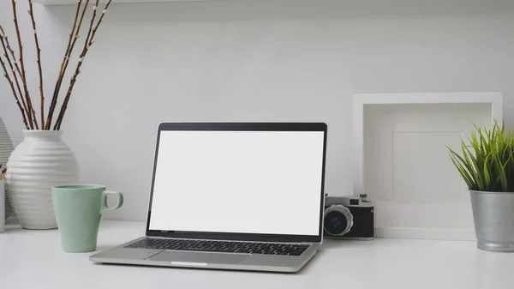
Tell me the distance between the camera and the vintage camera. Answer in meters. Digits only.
1.47
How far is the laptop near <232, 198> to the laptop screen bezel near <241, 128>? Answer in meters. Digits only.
0.12
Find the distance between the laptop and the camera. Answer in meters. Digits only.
1.46
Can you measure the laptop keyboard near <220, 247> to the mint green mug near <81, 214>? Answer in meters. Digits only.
0.22
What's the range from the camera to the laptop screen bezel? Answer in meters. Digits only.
1.50
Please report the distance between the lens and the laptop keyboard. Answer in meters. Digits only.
1.36
